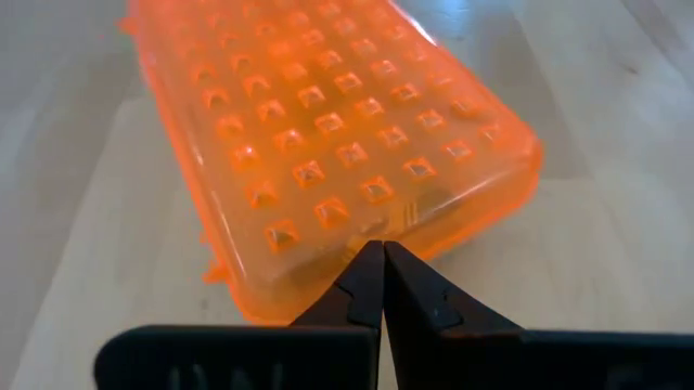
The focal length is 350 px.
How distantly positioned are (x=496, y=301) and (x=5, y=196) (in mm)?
257

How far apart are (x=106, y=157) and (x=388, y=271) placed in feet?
0.629

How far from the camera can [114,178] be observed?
19.2cm

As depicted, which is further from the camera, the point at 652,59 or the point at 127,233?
the point at 652,59

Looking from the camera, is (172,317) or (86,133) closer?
(172,317)

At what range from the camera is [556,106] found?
0.731 ft

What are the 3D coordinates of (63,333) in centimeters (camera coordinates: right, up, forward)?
(-12.4, -5.8, 15.0)

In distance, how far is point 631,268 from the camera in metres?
0.168

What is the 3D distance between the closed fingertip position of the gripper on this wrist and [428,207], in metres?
0.039

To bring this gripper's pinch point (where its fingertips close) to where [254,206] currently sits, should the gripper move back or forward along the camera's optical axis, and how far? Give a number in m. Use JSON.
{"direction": "forward", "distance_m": 0.031}

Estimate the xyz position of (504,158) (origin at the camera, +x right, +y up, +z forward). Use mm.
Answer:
(66, 17, 148)

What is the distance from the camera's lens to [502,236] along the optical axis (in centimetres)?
17.6

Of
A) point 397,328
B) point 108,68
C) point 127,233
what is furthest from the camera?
point 108,68

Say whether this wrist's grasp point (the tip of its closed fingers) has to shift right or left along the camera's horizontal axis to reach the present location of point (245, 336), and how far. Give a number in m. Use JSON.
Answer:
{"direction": "left", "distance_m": 0.021}

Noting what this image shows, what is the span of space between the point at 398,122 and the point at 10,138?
0.230m

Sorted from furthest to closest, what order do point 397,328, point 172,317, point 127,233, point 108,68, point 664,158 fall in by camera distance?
1. point 108,68
2. point 664,158
3. point 127,233
4. point 172,317
5. point 397,328

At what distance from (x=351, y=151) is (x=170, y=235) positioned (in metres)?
0.100

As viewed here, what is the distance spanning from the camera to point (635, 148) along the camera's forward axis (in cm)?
20.6

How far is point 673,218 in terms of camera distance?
0.598 ft

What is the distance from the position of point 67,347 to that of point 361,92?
0.171 m

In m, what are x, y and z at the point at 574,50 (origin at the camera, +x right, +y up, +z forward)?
(0.163, 0.108, 0.253)

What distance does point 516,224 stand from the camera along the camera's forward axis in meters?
0.180

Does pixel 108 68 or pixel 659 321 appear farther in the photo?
pixel 108 68

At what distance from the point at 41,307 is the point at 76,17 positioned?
234mm

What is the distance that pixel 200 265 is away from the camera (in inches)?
6.49

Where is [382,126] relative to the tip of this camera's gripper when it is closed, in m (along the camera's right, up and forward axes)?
(0.004, 0.052, 0.049)

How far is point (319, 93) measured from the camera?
0.170 m
